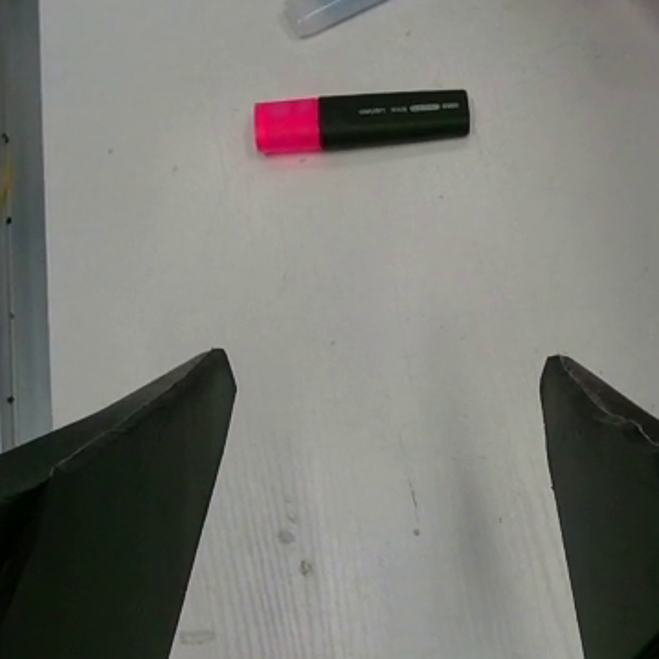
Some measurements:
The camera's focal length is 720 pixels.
(1) How wide does the pink-capped marker at 371,118 measure?
Solution: 0.024 meters
(2) Estimate the camera's range to the pink-capped marker at 371,118.
a. 0.346 meters b. 0.503 meters
Solution: a. 0.346 meters
(3) Work out how long the pink-capped marker at 371,118 is.
a. 0.166 meters b. 0.103 meters c. 0.039 meters d. 0.064 meters
Solution: b. 0.103 meters
